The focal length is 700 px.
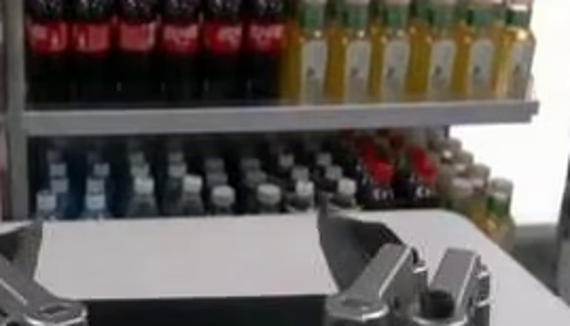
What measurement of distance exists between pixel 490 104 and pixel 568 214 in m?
0.217

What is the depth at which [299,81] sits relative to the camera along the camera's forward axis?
1.179 metres

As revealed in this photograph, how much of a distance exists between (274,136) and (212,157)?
0.148 m

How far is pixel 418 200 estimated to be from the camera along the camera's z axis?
1.288 m

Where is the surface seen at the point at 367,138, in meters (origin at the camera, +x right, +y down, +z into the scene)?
(0.154, -0.050, 1.409)

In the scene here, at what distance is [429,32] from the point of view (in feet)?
3.972

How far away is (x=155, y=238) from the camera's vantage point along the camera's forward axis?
0.591 meters

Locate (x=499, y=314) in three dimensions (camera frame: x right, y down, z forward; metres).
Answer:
(0.148, 0.106, 0.546)

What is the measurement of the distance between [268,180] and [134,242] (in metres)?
0.706

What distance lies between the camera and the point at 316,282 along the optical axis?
21.95 inches

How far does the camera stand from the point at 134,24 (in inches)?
42.38

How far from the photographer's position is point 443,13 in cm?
120.4

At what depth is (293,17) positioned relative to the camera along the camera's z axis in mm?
1168

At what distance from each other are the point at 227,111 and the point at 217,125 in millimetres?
30

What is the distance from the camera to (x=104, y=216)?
3.804 feet

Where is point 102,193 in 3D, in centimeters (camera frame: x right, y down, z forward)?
(-31.0, 5.3, 117.6)

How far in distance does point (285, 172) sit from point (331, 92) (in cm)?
19.7

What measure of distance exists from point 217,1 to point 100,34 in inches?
7.62
